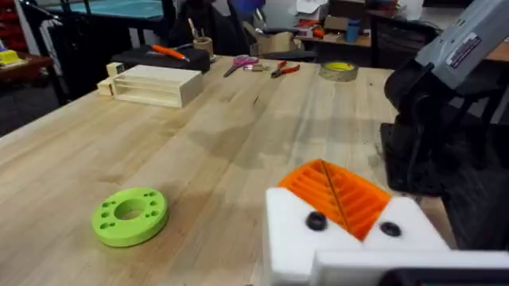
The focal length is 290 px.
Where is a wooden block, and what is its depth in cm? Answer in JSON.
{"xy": [156, 86], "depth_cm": 66.3}
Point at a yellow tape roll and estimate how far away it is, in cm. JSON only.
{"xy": [336, 71], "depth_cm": 79.7}
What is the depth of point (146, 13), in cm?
175.7
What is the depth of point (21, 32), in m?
2.846
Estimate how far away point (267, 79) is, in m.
0.813
